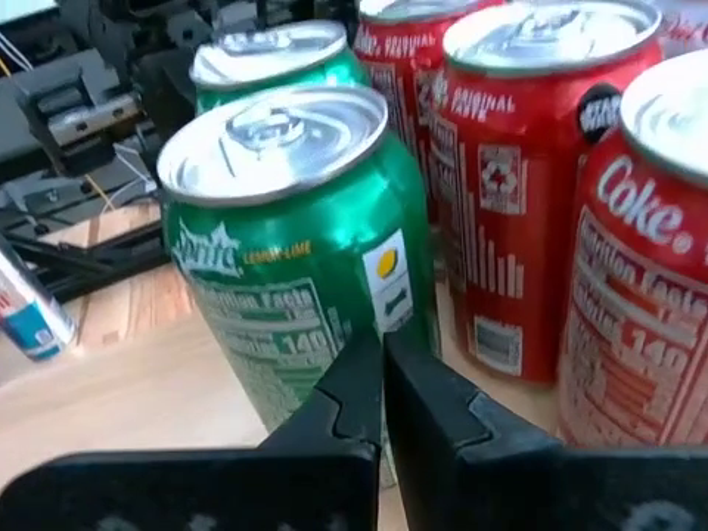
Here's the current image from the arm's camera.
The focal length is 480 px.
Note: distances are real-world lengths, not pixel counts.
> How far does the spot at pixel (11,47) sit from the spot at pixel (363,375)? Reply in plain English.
Estimated: 118.7 inches.
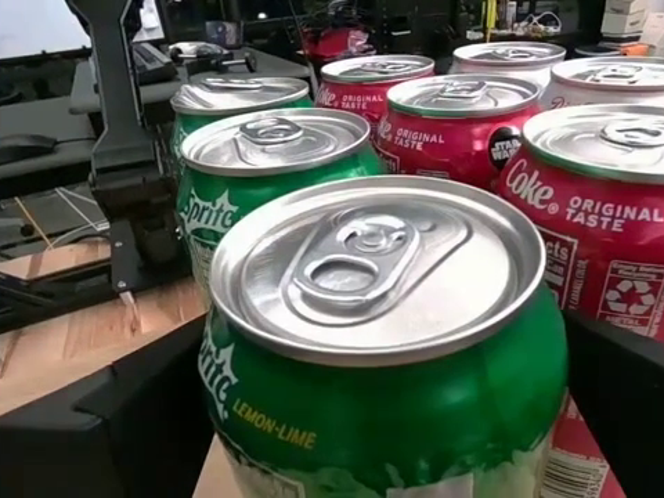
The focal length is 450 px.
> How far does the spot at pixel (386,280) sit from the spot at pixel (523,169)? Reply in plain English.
Estimated: 2.2 inches.
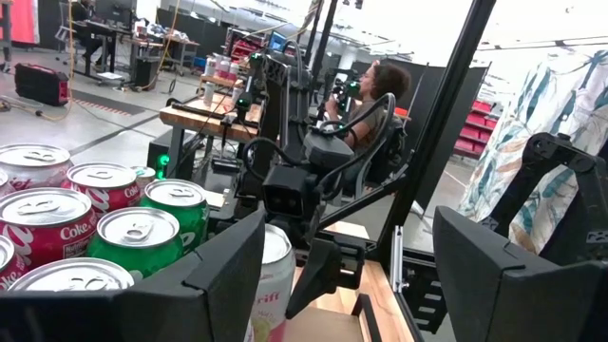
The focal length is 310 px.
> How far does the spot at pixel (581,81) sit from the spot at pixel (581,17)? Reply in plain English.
Estimated: 83.8 inches.
